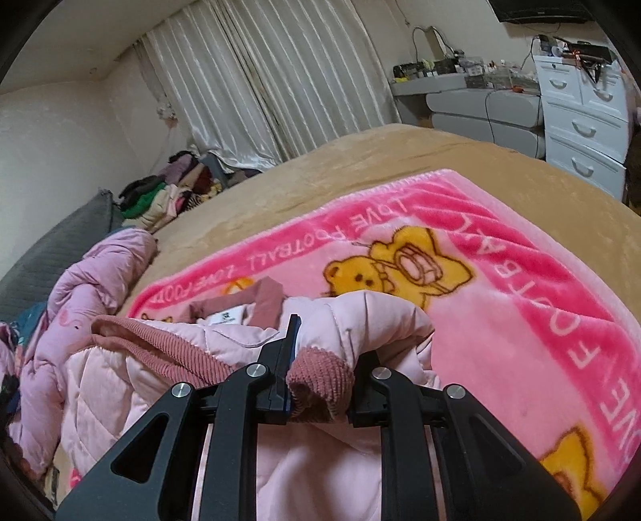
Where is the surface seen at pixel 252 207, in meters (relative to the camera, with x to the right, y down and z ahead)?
(-0.256, -0.217, 0.920)

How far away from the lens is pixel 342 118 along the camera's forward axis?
7.421 feet

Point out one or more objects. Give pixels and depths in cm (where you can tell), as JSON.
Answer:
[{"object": "jacket sleeve", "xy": [361, 321], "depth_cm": 9.0}, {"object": "tan bed cover", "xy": [321, 160]}, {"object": "ribbed corduroy cuff", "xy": [321, 385], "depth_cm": 6.9}, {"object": "white label", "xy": [226, 319]}, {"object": "pink bear-print blanket", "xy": [521, 281], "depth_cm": 23.2}]

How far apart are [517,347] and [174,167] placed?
99.33 inches

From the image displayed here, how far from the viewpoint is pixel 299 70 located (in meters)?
1.90

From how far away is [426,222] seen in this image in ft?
1.27

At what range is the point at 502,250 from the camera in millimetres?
270

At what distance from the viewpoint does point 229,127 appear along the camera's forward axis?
2.12m

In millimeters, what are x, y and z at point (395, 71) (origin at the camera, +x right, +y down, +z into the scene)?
(836, -2087, 1975)

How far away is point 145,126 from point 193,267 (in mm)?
2636

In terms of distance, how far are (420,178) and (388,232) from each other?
228 mm

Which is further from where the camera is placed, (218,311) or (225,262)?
(225,262)

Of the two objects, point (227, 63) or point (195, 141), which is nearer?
point (227, 63)

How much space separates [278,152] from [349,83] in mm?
1061

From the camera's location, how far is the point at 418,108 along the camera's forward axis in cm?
208.0

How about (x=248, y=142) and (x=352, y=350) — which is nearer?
(x=352, y=350)

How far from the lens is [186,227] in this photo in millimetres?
1212

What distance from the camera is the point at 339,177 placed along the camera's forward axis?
789mm
